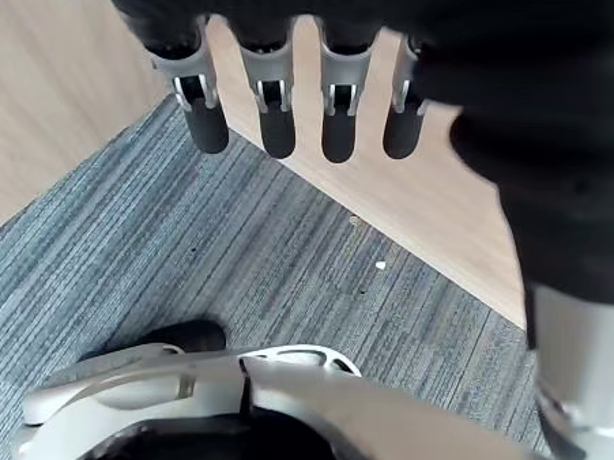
(1) what depth is the surface at column 214, row 80 at
[A] 0.095 meters
[B] 0.138 meters
Solution: [B] 0.138 meters
(2) The surface at column 449, row 270 is how far from the camera?
[A] 0.369 meters
[B] 1.240 meters
[C] 0.676 meters
[D] 2.275 meters
Solution: [C] 0.676 meters
(3) Please report the distance between the lens and the surface at column 83, row 354.
[A] 0.280 meters
[B] 0.560 meters
Solution: [B] 0.560 meters
(4) So how much further back is the surface at column 486, row 345 than the surface at column 271, row 134, then?
[A] 1.132 meters
[B] 0.522 meters
Solution: [B] 0.522 meters
(5) Which of the surface at column 98, row 75 and the surface at column 29, row 93 is at the front, depth-wise?
[A] the surface at column 98, row 75
[B] the surface at column 29, row 93
Solution: [B] the surface at column 29, row 93
(6) Any idea how far the surface at column 98, row 75 is from the surface at column 271, row 134?
[A] 0.327 meters
[B] 0.225 meters
Solution: [A] 0.327 meters
